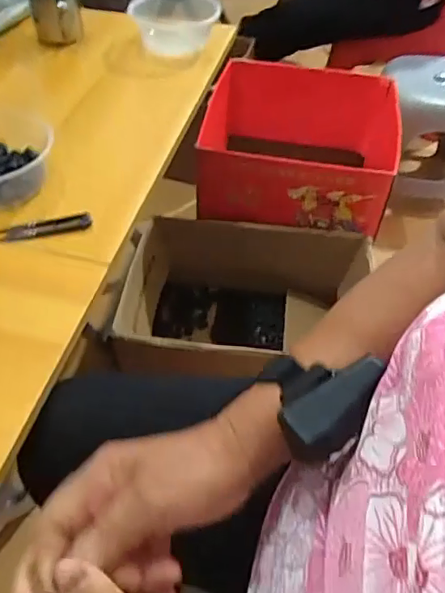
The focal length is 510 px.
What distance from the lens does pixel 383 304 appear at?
12.67 inches

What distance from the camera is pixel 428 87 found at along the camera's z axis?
1.246 metres

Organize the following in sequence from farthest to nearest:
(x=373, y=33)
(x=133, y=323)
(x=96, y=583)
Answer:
(x=373, y=33) > (x=133, y=323) > (x=96, y=583)

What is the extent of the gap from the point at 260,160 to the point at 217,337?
39.1 cm

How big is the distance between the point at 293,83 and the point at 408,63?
36.7 cm

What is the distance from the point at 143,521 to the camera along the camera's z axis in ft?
0.917

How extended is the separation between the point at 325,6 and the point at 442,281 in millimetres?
1161

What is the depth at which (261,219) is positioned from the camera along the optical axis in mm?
972

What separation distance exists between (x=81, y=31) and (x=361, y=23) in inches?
33.59

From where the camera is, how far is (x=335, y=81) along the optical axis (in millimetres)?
1108

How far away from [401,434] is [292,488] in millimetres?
117

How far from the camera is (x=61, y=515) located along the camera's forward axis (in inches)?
11.56

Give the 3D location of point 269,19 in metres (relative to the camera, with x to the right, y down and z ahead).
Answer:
(0.117, -0.701, 1.272)

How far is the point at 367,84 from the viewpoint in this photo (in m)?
1.123

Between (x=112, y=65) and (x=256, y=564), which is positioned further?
(x=112, y=65)

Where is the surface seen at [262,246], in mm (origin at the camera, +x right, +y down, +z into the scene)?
(79, -99, 1008)

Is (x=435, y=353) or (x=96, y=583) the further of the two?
(x=96, y=583)

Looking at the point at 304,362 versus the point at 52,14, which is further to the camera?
the point at 52,14

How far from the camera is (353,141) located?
120.2cm

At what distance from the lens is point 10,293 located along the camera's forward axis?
1.580 ft

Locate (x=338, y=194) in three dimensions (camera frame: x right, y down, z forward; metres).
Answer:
(0.207, -0.183, 0.912)

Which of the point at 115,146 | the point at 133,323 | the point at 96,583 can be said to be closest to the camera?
the point at 96,583

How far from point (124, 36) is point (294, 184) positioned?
375 mm
